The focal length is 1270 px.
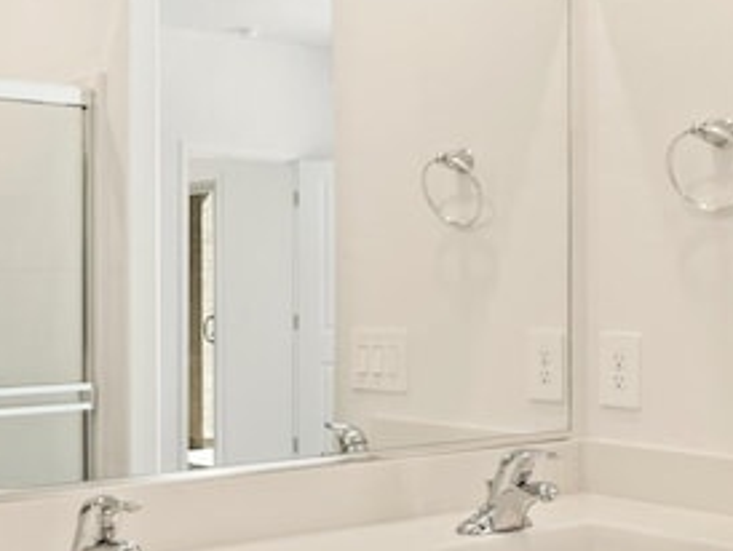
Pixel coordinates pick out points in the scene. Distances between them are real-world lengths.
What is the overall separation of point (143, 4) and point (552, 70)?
87 cm

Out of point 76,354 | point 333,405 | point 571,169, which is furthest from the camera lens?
point 571,169

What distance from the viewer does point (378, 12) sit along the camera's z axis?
2.09m

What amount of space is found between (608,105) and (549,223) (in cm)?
24

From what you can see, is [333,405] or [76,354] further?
[333,405]

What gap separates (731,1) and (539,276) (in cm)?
55

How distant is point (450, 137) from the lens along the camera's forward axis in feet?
7.22

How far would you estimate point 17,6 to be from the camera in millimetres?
1607

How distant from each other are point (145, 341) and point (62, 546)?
31 centimetres

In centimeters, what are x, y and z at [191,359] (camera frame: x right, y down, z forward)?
(-25, 12, 181)

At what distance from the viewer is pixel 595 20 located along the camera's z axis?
237cm

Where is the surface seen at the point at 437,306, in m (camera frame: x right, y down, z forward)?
(0.12, 0.05, 2.17)

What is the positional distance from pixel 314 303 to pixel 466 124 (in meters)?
0.47

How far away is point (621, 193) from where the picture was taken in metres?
2.32

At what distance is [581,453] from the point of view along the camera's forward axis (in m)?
2.36

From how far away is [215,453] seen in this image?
1.83 meters

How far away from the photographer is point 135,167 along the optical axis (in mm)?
1749

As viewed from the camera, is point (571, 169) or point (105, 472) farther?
point (571, 169)

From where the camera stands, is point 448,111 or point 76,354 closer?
point 76,354

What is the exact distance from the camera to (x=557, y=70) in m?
2.35

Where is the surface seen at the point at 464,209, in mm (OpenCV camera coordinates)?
(164, -112, 2214)

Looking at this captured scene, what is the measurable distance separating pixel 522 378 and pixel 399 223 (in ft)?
1.27

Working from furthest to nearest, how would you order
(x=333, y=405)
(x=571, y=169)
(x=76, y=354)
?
(x=571, y=169)
(x=333, y=405)
(x=76, y=354)
